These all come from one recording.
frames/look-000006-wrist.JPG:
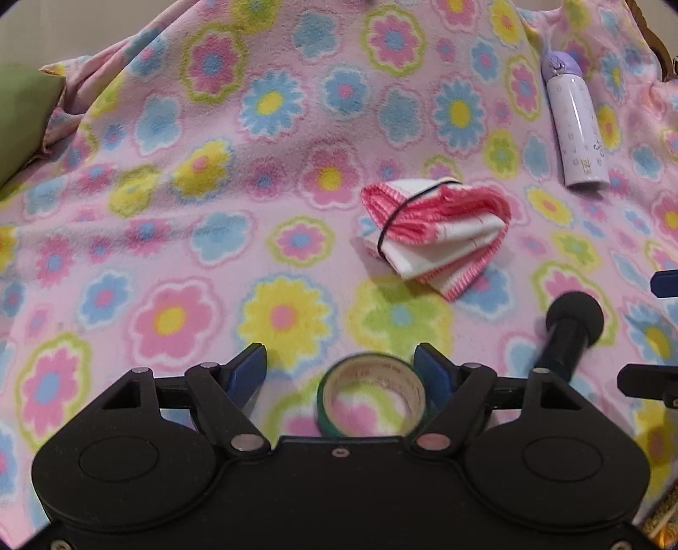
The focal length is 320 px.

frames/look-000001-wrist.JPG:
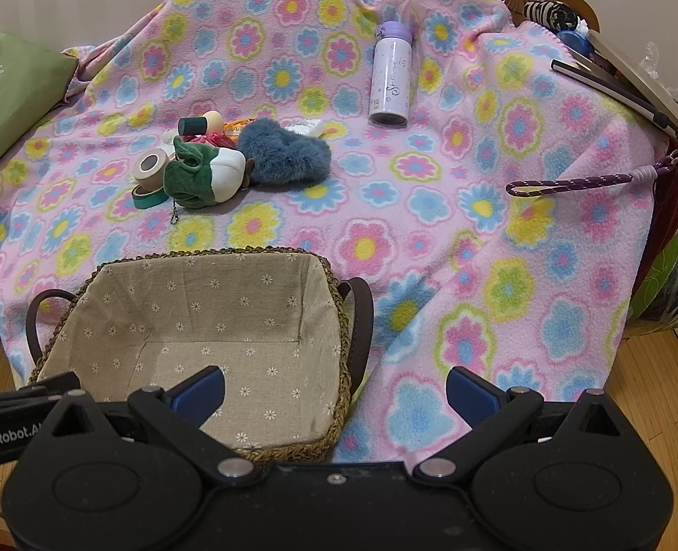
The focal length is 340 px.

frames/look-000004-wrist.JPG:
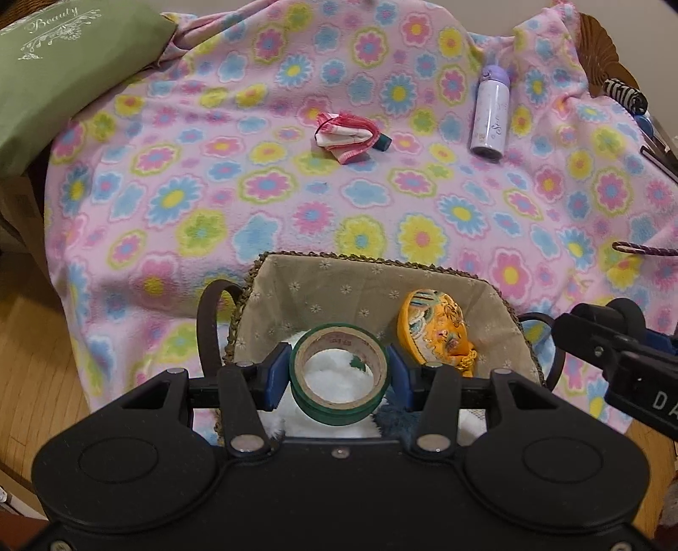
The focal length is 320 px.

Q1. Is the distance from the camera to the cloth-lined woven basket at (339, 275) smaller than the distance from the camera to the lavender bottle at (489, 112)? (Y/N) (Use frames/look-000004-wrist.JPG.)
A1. Y.

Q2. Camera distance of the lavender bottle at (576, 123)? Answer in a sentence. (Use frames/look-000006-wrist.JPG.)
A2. The distance between the lens and the lavender bottle at (576, 123) is 26.7cm.

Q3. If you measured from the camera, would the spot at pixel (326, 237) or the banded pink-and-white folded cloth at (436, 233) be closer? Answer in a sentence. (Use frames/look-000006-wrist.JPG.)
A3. Between the spot at pixel (326, 237) and the banded pink-and-white folded cloth at (436, 233), the lens is nearest to the banded pink-and-white folded cloth at (436, 233).

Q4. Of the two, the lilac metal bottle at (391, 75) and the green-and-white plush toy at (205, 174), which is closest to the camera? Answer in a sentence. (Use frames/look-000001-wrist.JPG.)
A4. Of the lilac metal bottle at (391, 75) and the green-and-white plush toy at (205, 174), the camera is closer to the green-and-white plush toy.

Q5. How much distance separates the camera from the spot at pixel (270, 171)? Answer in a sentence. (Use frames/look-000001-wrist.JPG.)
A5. The spot at pixel (270, 171) appears at a camera distance of 35.2cm.

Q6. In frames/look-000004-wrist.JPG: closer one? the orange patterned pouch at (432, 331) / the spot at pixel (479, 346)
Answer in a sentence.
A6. When the orange patterned pouch at (432, 331) and the spot at pixel (479, 346) are compared by distance to the camera, the closer is the orange patterned pouch at (432, 331).

